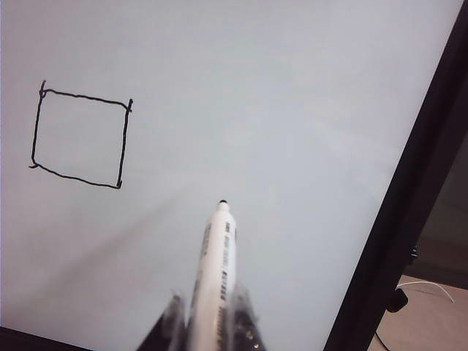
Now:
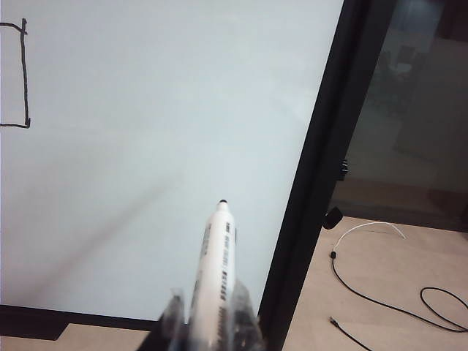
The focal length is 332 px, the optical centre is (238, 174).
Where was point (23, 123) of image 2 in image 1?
[115, 185]
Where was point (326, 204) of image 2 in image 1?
[392, 288]
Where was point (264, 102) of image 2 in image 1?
[337, 183]
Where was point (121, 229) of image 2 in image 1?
[186, 287]
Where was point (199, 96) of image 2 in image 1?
[275, 173]
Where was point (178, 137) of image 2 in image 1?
[250, 209]
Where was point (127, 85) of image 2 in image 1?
[211, 160]
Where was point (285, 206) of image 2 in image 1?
[348, 284]
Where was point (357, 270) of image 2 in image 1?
[400, 334]
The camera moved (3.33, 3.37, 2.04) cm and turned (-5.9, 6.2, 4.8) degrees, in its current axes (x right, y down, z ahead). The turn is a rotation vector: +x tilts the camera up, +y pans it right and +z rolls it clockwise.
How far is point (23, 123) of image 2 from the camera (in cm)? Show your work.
Match in image 1: (115, 185)
Lens distortion: small
With the camera's turn undone = (115, 185) rotated by (5.9, -6.2, -4.8) degrees = (72, 163)
Parallax in x = 72 - 23 = 49 px
Pixels from centre = 72 - 238 = -166 px
Depth = (focal length * move right - pixels from centre * move ahead) / parallax = (332 * 3.33 - (-166) * 2.04) / 49 = (1105.56 - (-338.64)) / 49 = 1444.2 / 49 = 29.5 cm
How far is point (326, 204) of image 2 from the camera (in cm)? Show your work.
Match in image 1: (392, 288)
Lens distortion: small
With the camera's turn undone = (392, 288) rotated by (5.9, -6.2, -4.8) degrees = (354, 236)
Parallax in y = 236 - 204 = 32 px
Pixels from centre = 236 - 174 = 62 px
Depth = (focal length * move down - pixels from centre * move ahead) / parallax = (332 * 3.37 - 62 * 2.04) / 32 = (1118.84 - 126.48) / 32 = 992.36 / 32 = 31.0 cm
